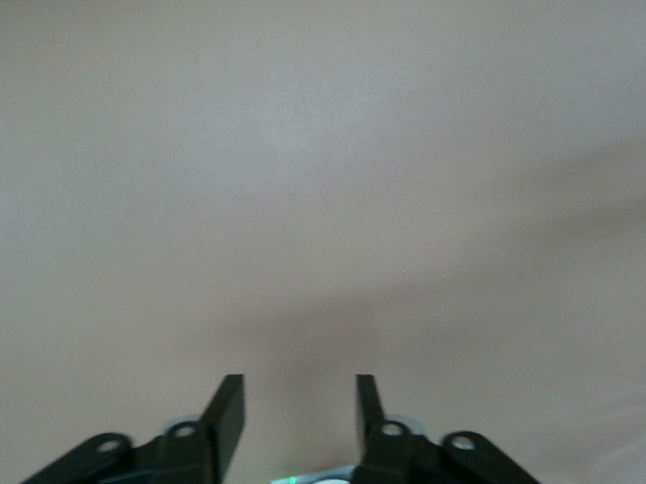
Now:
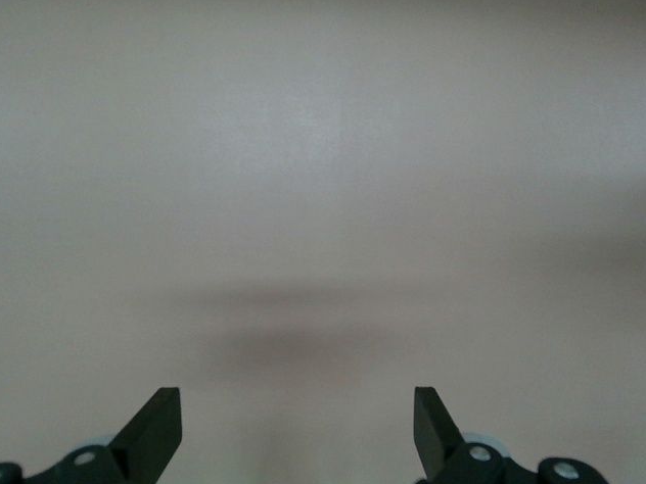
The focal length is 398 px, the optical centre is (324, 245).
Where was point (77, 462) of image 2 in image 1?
on the gripper
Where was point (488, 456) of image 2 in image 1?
on the gripper
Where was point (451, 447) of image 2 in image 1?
on the gripper
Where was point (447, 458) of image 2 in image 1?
on the gripper
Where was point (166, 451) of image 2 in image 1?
on the gripper
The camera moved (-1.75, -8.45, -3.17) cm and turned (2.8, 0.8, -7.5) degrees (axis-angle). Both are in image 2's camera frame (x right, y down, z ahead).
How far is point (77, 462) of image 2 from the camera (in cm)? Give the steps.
Match in image 1: it moves with the camera, so can't triangulate
Depth by eye ≈ 10.0 cm
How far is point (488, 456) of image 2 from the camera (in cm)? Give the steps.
Match in image 1: it moves with the camera, so can't triangulate
Depth by eye ≈ 10.2 cm
